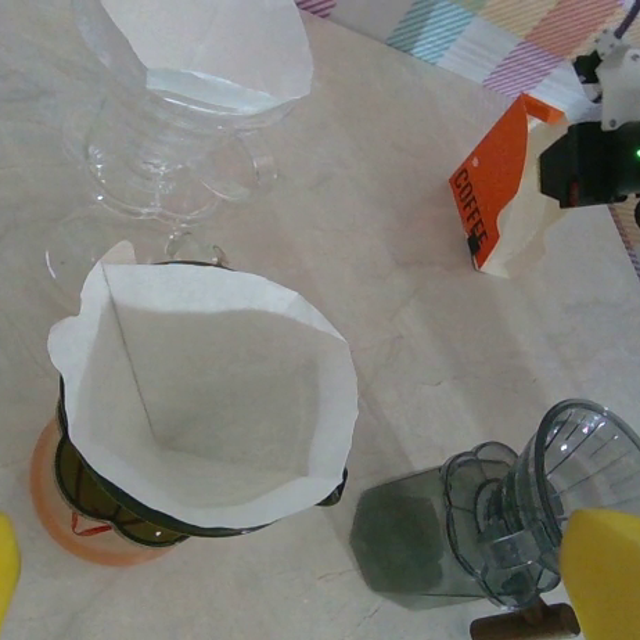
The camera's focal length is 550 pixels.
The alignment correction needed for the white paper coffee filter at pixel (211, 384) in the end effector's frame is 32 mm left and 49 mm down.
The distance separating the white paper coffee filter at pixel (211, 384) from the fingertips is 145 mm.
